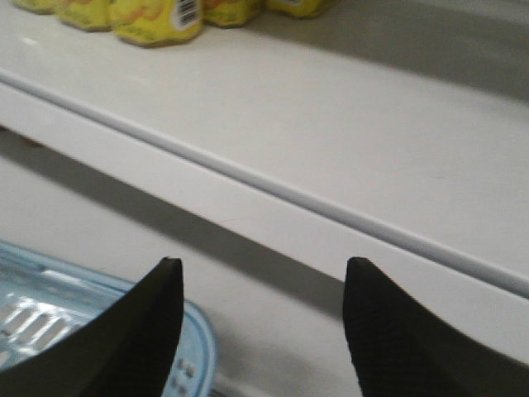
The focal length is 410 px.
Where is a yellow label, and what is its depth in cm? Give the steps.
Location: (145, 22)
Opposite edges: (111, 22), (202, 22)
Size in the image = 202 - 111 = 91 px
Physical size ~ 7.0 cm
Distance from the camera = focal length * physical size / size in the image = 410 * 7.0 / 91 = 31.5 cm
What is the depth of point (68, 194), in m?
0.624
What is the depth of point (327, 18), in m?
0.431
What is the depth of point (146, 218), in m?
0.600
